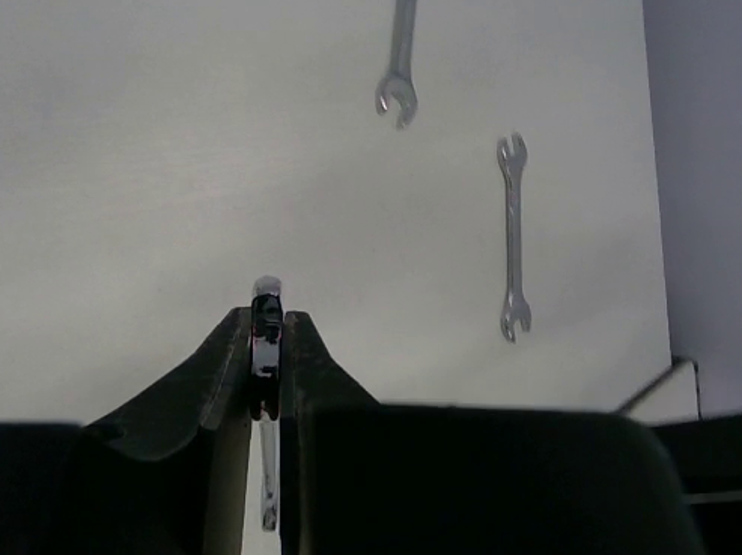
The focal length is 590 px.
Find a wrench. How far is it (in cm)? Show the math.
Pixel: (512, 163)
Opposite edges: (512, 136), (516, 340)
Apparent span = sqrt((516 - 512)**2 + (340 - 136)**2) = 204 px
Real span ~ 17.2 cm
Distance = focal length * real span / apparent span = 590 * 17.2 / 204 = 49.7 cm
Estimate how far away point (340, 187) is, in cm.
38.4
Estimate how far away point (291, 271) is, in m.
0.363
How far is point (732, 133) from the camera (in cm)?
62.1
